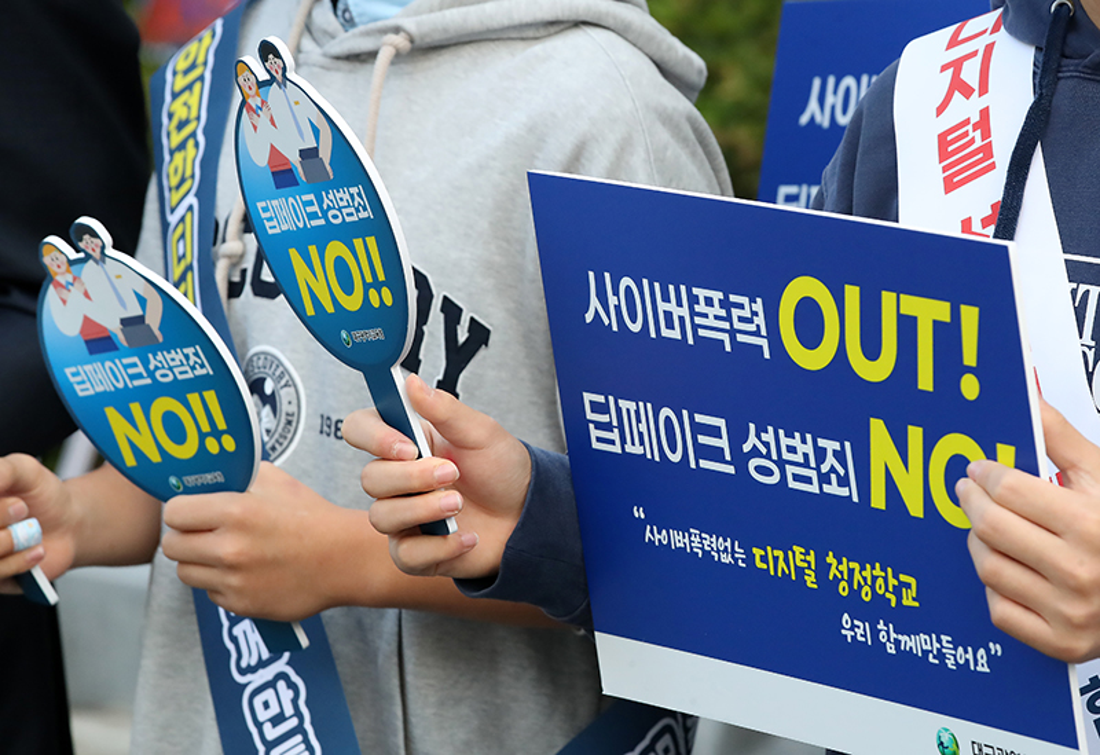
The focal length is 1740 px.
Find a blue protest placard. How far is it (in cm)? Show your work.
Location: (326, 231)
Endpoints: (260, 46), (446, 532)
Span in the image = √((446 - 260)² + (532 - 46)²) = 520 px
Actual span ≈ 35.0 cm
Depth = focal length · actual span / span in the image = 1740 · 35.0 / 520 = 117.1 cm
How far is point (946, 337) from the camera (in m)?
1.036
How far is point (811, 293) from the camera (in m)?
1.073
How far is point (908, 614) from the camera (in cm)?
109.2
